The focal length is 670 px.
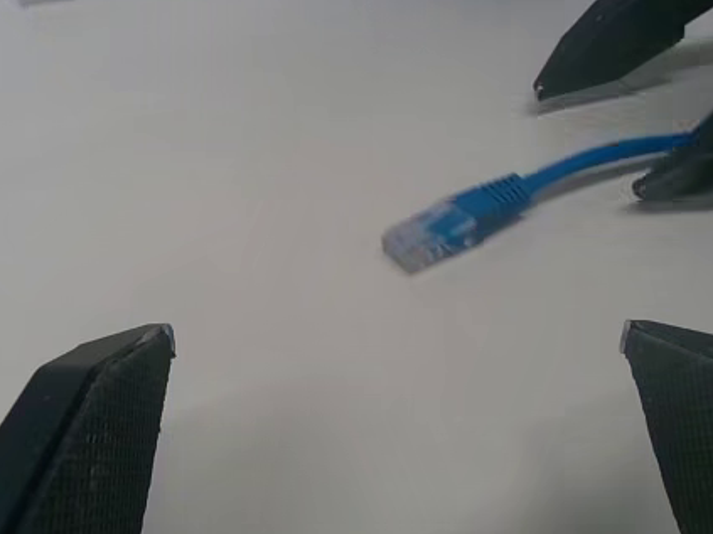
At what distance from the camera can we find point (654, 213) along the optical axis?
6.99 inches

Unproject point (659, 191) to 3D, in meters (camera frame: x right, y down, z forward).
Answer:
(0.079, -0.020, 0.173)

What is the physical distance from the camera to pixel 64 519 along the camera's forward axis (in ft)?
0.210

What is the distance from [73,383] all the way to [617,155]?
15.5 centimetres

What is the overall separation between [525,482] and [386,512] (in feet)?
0.083

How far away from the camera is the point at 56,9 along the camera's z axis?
0.833 feet

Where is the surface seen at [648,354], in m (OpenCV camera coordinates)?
(0.041, 0.013, 0.094)

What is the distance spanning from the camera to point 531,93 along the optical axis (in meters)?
0.220

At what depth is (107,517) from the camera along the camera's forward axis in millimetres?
74

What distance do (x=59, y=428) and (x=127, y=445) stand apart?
1.6 centimetres

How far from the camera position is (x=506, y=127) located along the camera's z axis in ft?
0.675

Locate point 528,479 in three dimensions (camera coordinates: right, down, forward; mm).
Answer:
(31, 38, 118)

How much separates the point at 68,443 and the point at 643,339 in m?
0.076

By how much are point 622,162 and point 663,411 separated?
120 millimetres

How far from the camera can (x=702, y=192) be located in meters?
0.174

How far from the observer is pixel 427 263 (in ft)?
0.531

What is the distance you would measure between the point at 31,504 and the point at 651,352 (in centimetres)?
7.9

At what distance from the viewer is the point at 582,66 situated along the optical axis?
209 millimetres
